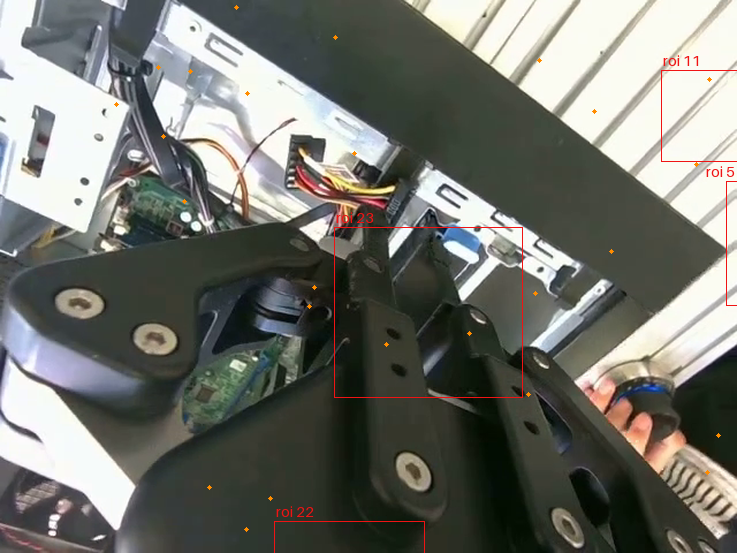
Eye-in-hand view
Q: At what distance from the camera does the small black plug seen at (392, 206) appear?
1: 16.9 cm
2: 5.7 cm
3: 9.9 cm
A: 1
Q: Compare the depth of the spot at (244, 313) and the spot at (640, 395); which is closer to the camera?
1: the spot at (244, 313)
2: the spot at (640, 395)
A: 1
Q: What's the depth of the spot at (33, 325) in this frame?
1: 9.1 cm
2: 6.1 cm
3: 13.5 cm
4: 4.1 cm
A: 2
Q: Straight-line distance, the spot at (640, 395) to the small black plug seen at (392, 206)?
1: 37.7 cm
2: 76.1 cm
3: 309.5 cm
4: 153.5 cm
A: 1
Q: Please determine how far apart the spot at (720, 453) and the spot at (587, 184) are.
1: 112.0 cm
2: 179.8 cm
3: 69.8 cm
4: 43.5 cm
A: 3
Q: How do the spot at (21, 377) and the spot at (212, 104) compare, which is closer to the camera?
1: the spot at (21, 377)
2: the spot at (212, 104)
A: 1
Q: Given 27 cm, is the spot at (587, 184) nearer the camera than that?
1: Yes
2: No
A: 1
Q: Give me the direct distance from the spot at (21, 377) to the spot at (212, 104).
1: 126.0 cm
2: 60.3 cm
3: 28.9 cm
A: 3
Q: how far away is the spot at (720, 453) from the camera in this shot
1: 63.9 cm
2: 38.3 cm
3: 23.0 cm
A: 1
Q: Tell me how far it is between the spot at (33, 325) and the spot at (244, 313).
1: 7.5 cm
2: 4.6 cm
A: 2
